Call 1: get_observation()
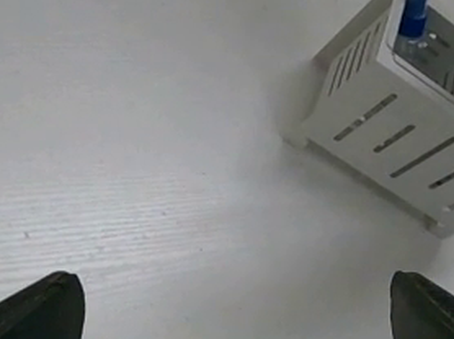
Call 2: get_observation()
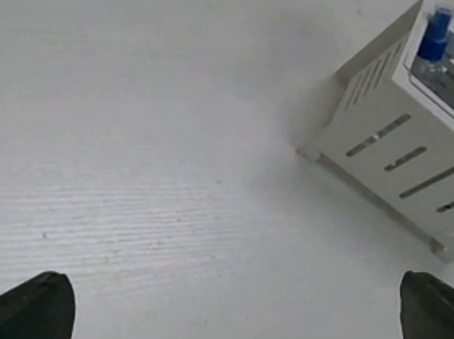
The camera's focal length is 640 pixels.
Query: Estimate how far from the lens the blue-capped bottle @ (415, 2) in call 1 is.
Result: That's 49.7 centimeters.
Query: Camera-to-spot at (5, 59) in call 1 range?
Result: The camera is 47.3 centimeters from the spot at (5, 59) in call 1.
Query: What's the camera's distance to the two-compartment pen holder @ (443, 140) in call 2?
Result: Estimated at 48.3 centimeters.
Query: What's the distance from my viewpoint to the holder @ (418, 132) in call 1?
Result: It's about 49.6 centimeters away.
